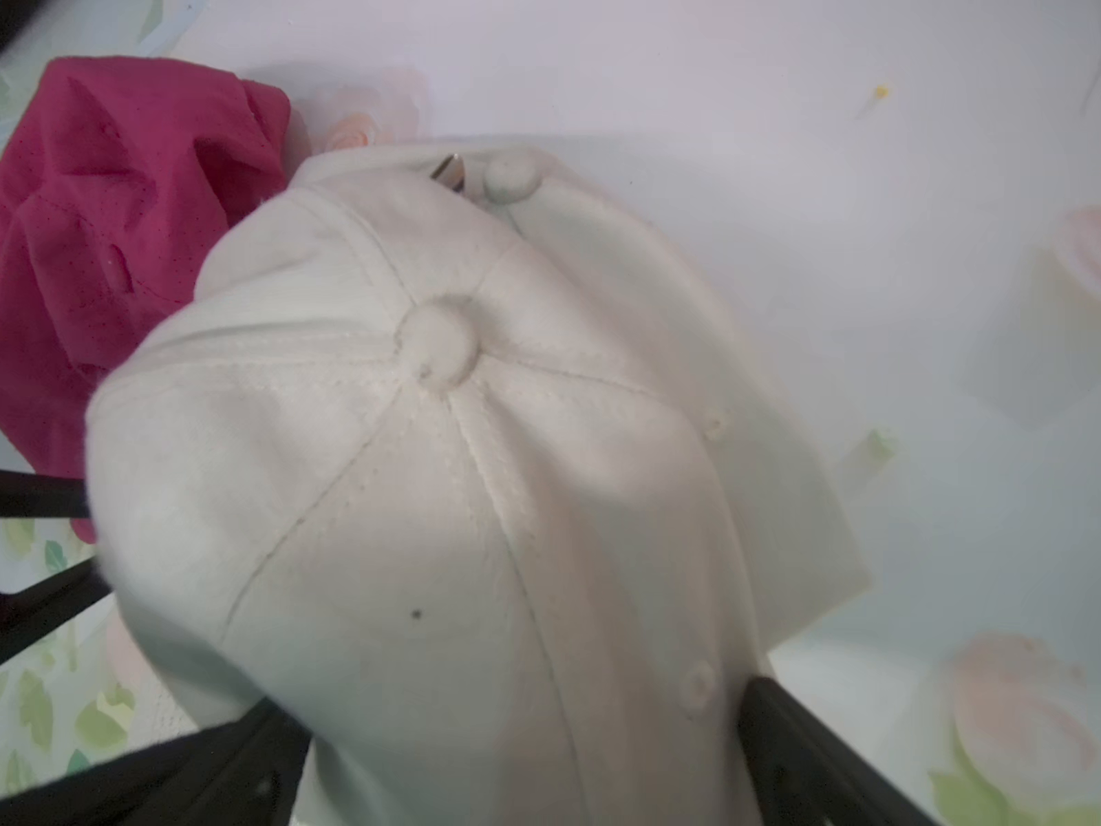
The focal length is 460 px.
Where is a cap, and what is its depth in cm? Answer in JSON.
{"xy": [460, 486], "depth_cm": 7.6}
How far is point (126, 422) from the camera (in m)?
0.083
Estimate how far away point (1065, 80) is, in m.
0.141
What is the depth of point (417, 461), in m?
0.077
